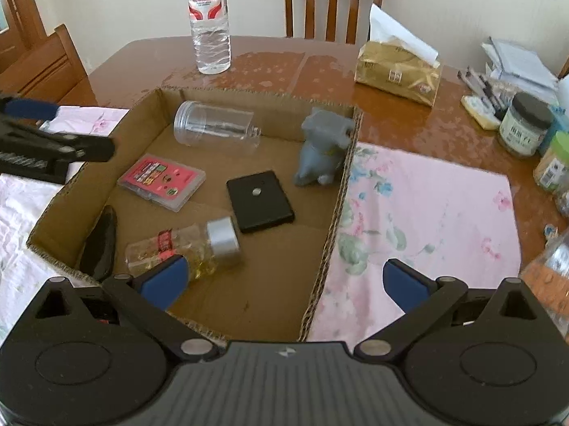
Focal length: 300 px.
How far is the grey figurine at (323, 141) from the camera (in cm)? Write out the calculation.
Actual size ~ 7.0 cm
Edges: (313, 182), (331, 111)
Size in pixels = sqrt((331 - 313)**2 + (182 - 111)**2) = 73 px
Distance = focal length * actual size / size in pixels = 300 * 7.0 / 73 = 28.8 cm
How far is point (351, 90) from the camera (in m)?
0.45
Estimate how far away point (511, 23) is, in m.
0.84
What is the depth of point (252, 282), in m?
0.24
